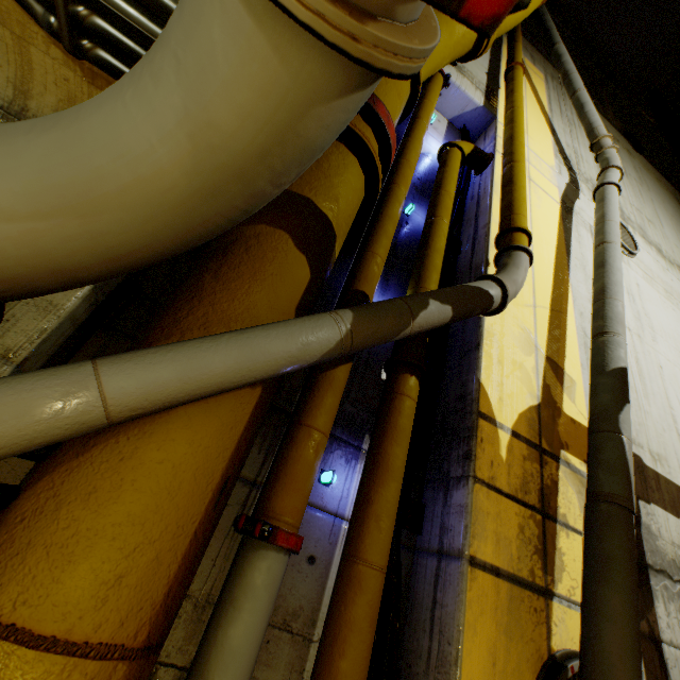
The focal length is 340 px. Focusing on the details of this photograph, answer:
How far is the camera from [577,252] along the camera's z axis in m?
4.62

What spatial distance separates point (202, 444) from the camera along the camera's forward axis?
1333 millimetres

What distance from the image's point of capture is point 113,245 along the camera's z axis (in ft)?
3.42

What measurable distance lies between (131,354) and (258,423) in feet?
2.15

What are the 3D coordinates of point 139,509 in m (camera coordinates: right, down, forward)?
(-0.68, 0.57, 1.15)

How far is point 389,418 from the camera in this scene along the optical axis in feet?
7.17

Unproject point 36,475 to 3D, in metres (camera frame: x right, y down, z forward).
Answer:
(-1.06, 0.47, 1.18)

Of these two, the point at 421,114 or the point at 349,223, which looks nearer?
the point at 349,223

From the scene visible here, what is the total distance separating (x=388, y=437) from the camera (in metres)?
2.11

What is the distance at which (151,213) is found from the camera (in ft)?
3.30

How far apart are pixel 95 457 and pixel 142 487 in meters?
0.20

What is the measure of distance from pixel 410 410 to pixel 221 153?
182cm

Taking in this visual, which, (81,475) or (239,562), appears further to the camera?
(239,562)

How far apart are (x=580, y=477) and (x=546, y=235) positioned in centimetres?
303

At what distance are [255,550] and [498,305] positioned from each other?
2.23 meters

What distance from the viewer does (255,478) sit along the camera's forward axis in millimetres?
2023

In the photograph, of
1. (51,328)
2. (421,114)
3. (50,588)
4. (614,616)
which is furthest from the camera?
(421,114)

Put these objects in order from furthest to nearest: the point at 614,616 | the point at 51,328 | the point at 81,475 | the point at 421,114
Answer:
the point at 421,114
the point at 614,616
the point at 51,328
the point at 81,475

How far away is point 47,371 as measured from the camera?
1.09m

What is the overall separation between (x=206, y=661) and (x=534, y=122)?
815 centimetres

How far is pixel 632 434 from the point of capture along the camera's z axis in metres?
3.39

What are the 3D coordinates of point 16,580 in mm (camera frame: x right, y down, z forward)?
(-928, 690, 975)
